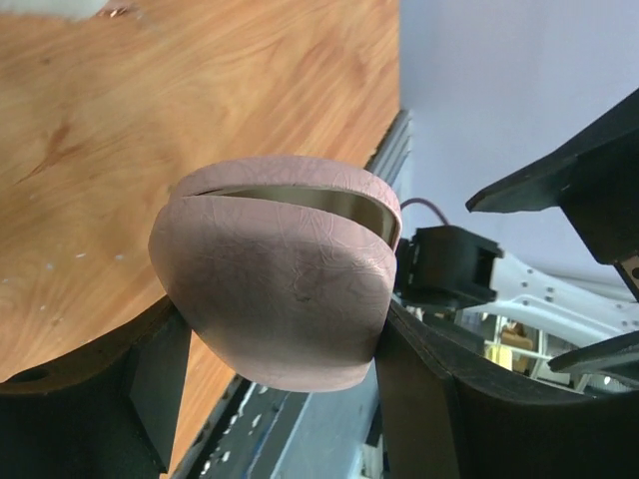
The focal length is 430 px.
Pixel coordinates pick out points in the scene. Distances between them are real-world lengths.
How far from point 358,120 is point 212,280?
0.409m

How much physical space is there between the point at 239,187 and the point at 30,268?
11.0 centimetres

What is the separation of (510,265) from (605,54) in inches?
12.85

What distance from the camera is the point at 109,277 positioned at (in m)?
0.186

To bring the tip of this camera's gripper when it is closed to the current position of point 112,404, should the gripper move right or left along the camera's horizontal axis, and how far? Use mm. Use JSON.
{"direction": "left", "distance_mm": 26}

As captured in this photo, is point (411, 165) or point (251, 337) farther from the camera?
point (411, 165)

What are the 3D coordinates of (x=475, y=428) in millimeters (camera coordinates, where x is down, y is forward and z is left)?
(31, 72, -25)

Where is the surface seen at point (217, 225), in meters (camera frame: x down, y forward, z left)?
(-0.003, 0.089, 0.021)

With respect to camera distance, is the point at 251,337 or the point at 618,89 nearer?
the point at 251,337

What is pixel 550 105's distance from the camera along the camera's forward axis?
0.627 meters

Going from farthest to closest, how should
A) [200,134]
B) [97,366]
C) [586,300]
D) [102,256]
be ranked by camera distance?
1. [586,300]
2. [200,134]
3. [102,256]
4. [97,366]

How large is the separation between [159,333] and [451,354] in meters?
0.068

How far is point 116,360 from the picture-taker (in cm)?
8.1

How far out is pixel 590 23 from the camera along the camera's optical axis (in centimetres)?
55.2

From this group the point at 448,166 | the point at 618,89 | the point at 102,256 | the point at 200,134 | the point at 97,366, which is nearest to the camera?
the point at 97,366

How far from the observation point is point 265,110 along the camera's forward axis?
28.8cm

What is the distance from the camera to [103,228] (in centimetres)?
17.9

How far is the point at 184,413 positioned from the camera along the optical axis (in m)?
0.257

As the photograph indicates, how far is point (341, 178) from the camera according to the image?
0.311 feet

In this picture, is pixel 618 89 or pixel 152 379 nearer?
pixel 152 379

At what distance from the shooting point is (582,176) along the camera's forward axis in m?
0.218

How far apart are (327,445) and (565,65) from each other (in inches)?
23.40

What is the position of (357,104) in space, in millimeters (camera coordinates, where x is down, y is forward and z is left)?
(-144, 464, -40)

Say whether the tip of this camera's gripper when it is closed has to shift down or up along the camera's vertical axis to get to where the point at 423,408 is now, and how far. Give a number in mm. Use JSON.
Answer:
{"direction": "down", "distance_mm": 18}

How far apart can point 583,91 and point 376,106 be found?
296 mm

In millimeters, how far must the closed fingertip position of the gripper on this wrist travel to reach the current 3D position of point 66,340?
98

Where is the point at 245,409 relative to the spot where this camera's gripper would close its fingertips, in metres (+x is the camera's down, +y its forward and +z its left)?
(0.114, 0.185, 0.047)
